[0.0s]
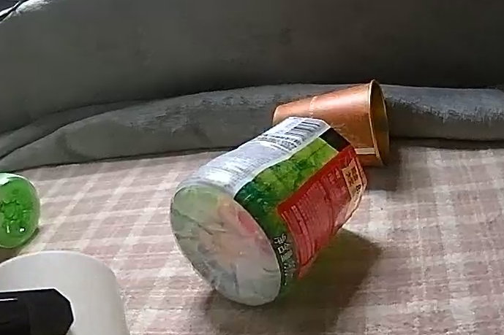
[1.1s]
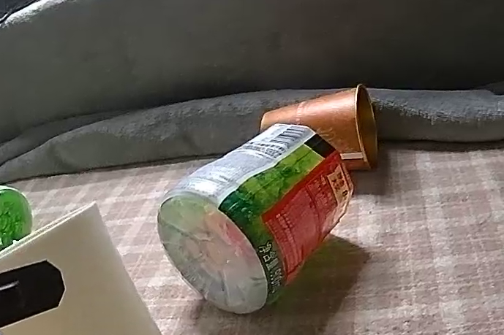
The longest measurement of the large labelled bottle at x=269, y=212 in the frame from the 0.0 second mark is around 11.7 cm.
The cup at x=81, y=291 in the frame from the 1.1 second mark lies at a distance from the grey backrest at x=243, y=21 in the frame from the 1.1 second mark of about 30.9 cm.
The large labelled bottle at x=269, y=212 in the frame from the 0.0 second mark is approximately 7.4 cm in width.
